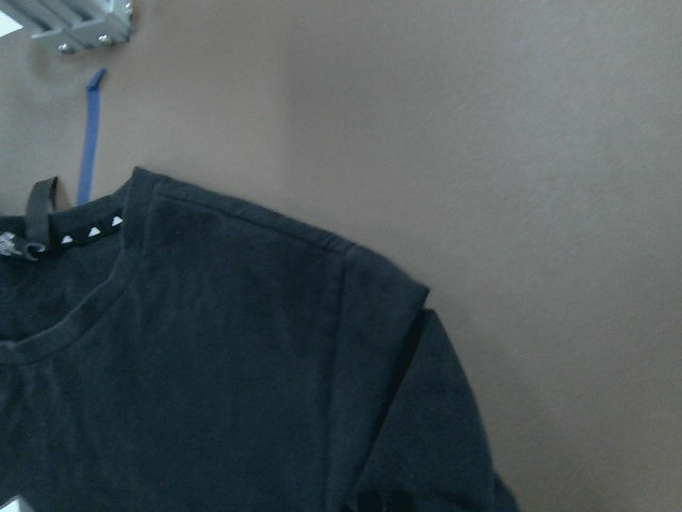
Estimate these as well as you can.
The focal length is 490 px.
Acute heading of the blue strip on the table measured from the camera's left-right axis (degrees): 86
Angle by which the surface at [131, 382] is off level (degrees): 1
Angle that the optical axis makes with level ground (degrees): 70
